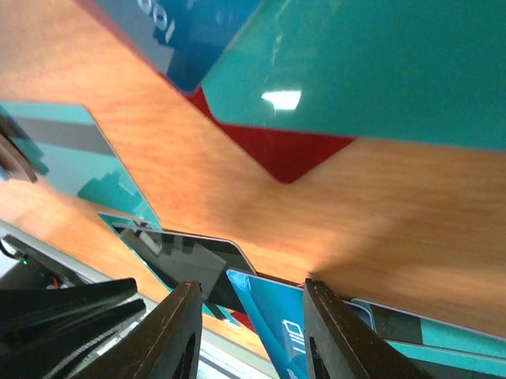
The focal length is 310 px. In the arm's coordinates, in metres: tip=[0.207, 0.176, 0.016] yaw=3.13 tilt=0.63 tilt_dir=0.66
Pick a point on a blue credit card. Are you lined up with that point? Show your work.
Blue credit card: at (183, 35)
Going straight down, the gripper lands at: (271, 266)
Error right in the image ≈ -0.019 m
Error up in the image ≈ 0.071 m
Image right, in the arm's axes = (cos(yaw), sin(yaw)) = (cos(3.13), sin(3.13)) = (-1.000, 0.012)
Image up, in the arm's axes = (-sin(yaw), cos(yaw)) = (-0.012, -1.000)
Move = error right · image right + error up · image up = -0.019 · (-1.000, 0.012) + 0.071 · (-0.012, -1.000) = (0.018, -0.071) m
Target = tip + move = (0.207, 0.176) + (0.018, -0.071) = (0.225, 0.105) m
Length of the move = √(0.018² + (-0.071)²) = 0.073 m
Lined up (within 0.02 m)? 0.073 ≥ 0.02, so no
